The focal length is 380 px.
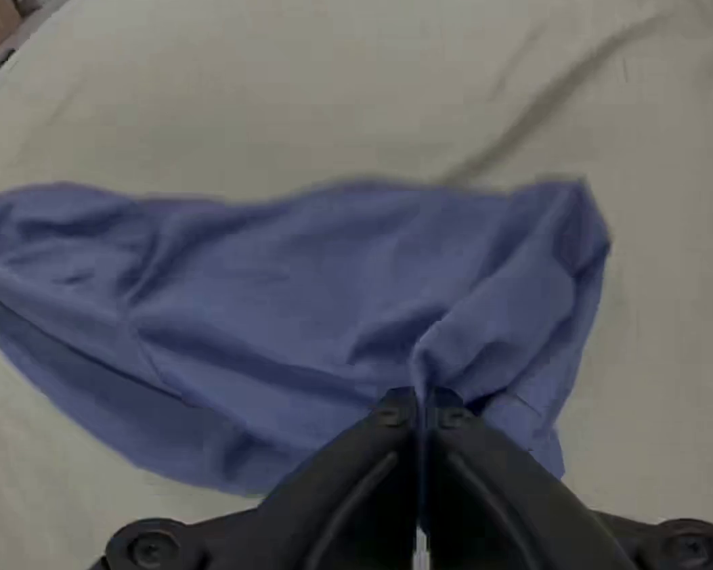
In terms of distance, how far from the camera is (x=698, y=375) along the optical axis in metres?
0.149

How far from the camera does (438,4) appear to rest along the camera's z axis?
33.3 centimetres

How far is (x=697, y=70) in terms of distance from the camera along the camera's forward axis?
9.07 inches

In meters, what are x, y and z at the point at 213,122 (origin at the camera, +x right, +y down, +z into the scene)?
(-0.131, -0.137, 0.308)

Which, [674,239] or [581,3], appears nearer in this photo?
[674,239]

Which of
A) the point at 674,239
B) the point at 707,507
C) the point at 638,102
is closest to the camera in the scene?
the point at 707,507

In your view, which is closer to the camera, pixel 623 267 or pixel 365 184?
pixel 623 267

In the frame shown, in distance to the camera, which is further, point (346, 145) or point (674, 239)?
point (346, 145)

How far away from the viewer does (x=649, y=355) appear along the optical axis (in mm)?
162

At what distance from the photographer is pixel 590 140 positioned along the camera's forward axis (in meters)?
0.223

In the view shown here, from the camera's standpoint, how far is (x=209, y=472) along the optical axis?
0.601 feet

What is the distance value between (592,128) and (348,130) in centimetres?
18.3

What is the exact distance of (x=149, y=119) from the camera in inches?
13.26

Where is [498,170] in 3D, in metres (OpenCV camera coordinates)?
(0.090, -0.073, 0.228)

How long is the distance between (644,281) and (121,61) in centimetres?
64.9

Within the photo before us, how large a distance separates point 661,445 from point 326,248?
19.7 cm

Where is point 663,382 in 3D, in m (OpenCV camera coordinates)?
(0.156, 0.058, 0.154)

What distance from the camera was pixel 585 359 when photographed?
0.562ft

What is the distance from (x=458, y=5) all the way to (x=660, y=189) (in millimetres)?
290

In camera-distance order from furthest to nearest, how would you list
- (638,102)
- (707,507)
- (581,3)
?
(581,3) → (638,102) → (707,507)

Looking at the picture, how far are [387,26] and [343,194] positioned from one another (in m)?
0.226

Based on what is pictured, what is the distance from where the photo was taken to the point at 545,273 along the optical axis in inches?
5.58

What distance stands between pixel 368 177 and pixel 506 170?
0.091m
